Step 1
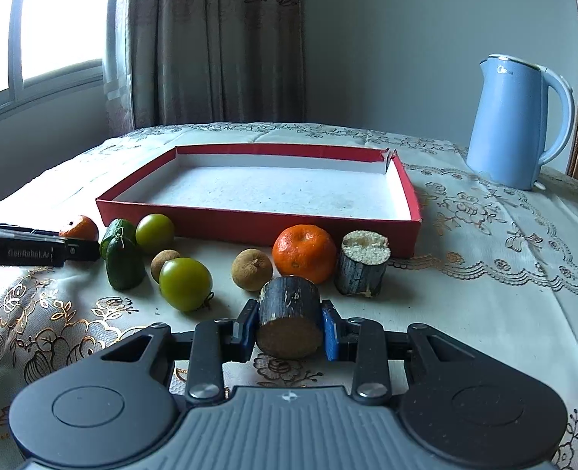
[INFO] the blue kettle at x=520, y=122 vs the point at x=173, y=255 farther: blue kettle at x=520, y=122
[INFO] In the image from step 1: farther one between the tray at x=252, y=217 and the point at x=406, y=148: point at x=406, y=148
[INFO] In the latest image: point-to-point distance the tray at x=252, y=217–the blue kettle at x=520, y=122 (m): 0.455
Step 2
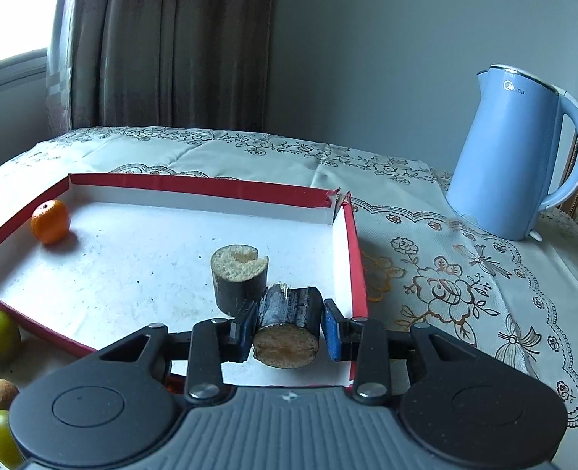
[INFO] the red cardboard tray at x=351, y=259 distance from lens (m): 0.192
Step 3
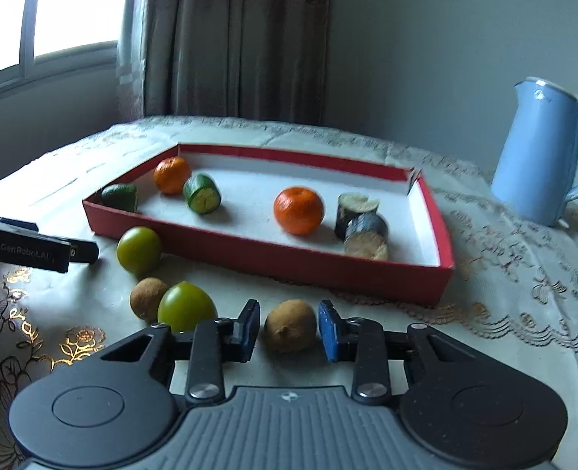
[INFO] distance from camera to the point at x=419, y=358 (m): 0.069
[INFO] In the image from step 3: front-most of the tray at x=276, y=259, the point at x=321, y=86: tray at x=276, y=259
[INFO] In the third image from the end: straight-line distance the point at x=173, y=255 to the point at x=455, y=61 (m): 1.127
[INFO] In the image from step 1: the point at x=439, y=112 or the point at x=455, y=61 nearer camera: point at x=455, y=61
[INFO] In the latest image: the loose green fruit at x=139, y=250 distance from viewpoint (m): 0.176
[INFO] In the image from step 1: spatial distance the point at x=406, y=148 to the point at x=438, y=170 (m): 0.119
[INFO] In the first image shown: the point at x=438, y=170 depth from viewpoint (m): 0.403
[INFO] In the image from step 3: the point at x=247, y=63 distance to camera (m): 0.898
